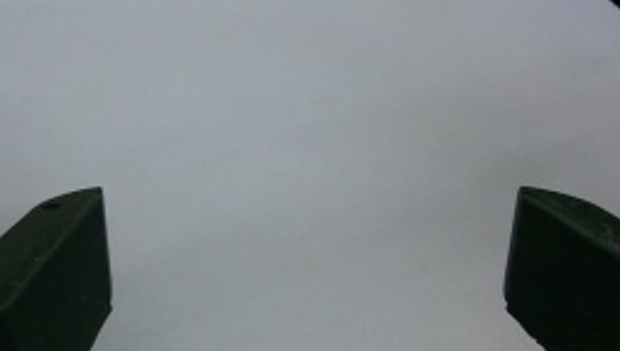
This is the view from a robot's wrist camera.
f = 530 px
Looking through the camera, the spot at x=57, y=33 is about 0.321 metres away.
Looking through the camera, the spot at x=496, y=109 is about 0.409 metres away.
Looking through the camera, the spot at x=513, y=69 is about 0.451 metres away.
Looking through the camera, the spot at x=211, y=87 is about 0.334 metres away.
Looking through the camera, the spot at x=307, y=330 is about 0.256 metres away.
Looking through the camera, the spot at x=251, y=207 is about 0.288 metres away.
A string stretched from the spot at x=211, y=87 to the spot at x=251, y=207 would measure 0.091 metres.
